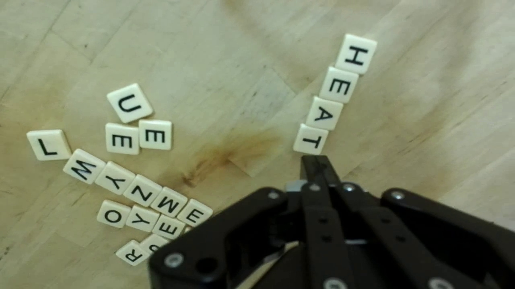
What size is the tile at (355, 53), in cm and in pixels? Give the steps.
True size ≈ 1.9 cm
Opposite edges: (350, 71), (361, 37)
Size in the image = sqrt((361 - 350)^2 + (71 - 37)^2) = 36 px
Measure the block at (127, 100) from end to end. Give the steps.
True size ≈ 1.9 cm
Opposite edges: (122, 88), (137, 119)
Size in the image = sqrt((137 - 122)^2 + (119 - 88)^2) = 34 px
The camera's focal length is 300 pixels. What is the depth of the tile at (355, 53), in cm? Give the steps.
Depth = focal length * true size / size in the image = 300 * 1.9 / 36 = 15.8 cm
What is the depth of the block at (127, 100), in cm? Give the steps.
Depth = focal length * true size / size in the image = 300 * 1.9 / 34 = 16.8 cm
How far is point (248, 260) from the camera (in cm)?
11.0
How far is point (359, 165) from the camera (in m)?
0.206
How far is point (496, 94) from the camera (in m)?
0.188
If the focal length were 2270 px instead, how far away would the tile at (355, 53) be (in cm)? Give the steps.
Depth = focal length * true size / size in the image = 2270 * 1.9 / 36 = 119.8 cm
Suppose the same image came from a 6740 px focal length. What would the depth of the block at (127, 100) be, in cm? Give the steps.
Depth = focal length * true size / size in the image = 6740 * 1.9 / 34 = 376.6 cm
